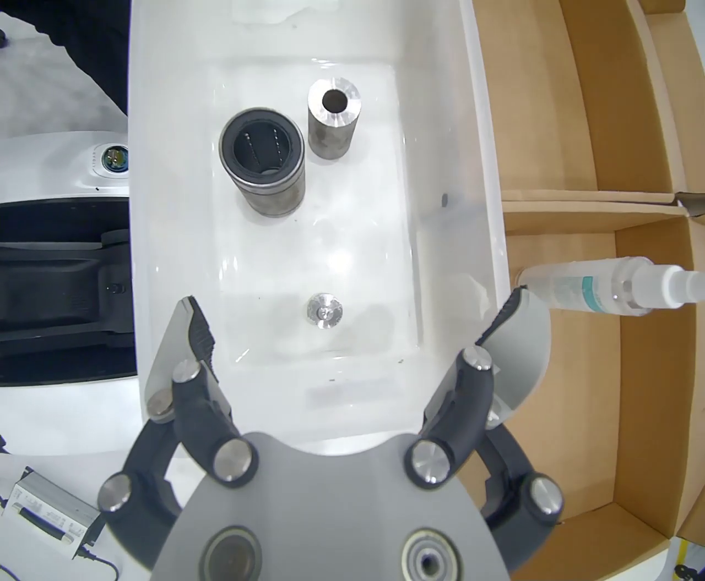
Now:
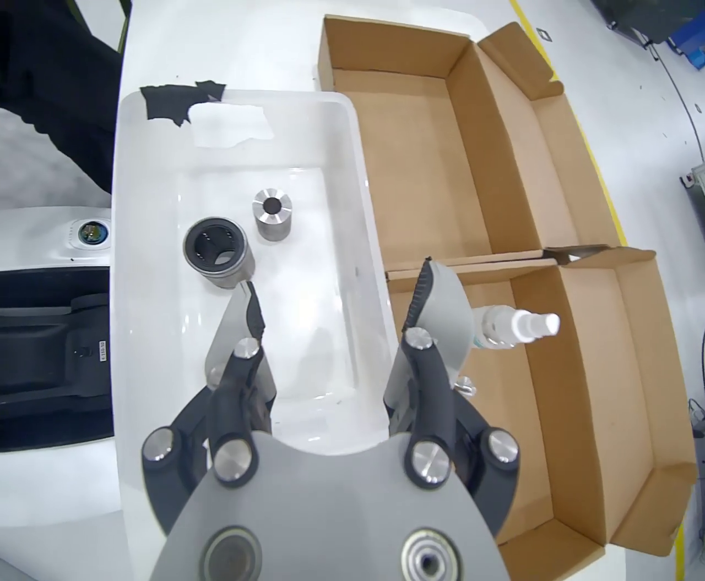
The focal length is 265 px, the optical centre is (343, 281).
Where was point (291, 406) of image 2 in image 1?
[345, 362]
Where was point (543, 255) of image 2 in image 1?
[674, 201]
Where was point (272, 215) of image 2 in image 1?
[334, 115]
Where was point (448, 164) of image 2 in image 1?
[553, 74]
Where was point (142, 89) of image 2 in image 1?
out of view
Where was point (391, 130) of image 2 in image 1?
[483, 21]
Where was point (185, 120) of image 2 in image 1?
out of view
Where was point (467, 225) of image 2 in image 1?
[571, 157]
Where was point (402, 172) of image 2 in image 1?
[495, 78]
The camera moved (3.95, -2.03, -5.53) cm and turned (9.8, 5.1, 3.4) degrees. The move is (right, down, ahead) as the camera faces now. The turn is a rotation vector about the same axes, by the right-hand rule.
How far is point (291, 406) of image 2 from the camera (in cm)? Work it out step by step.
Same point in image 1: (345, 362)
Lens distortion: small
Without the rotation = (345, 362) rotated by (-9.8, -5.1, -3.4) degrees = (327, 416)
Shift in x = 327 - 291 = 36 px
Pixels from centre = 327 - 343 = -16 px
Depth = (focal length * move right - pixels from centre * move ahead) / shift = (265 * 3.95 - (-16) * (-5.53)) / 36 = (1046.75 - 88.48) / 36 = 958.27 / 36 = 26.6 cm
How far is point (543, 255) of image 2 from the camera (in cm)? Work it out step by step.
Same point in image 1: (674, 201)
Lens distortion: too large to triangulate
Estimated depth ≈ 29.0 cm
